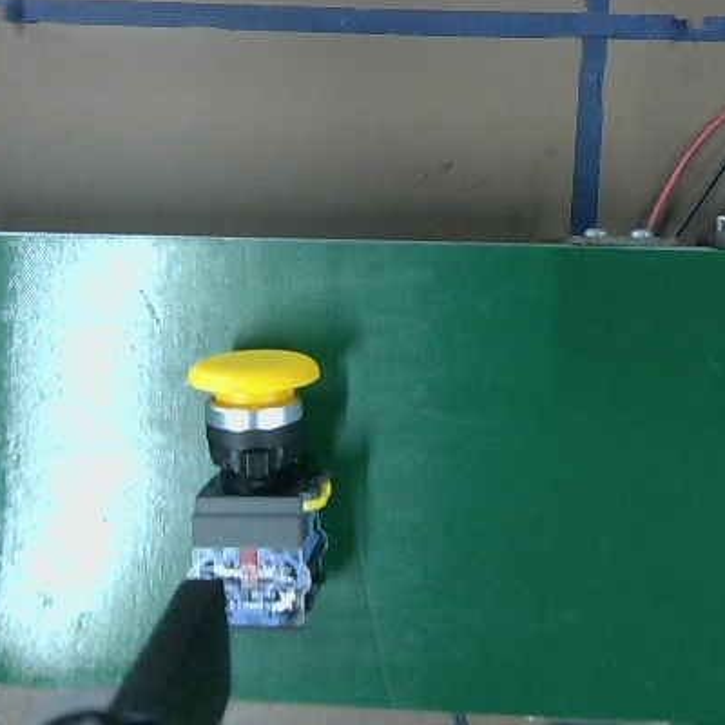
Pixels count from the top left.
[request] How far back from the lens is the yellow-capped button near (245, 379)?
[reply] In this image, the depth of the yellow-capped button near (245, 379) is roughly 252 mm.
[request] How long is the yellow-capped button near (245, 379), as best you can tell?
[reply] Measured end to end, the yellow-capped button near (245, 379) is approximately 38 mm.
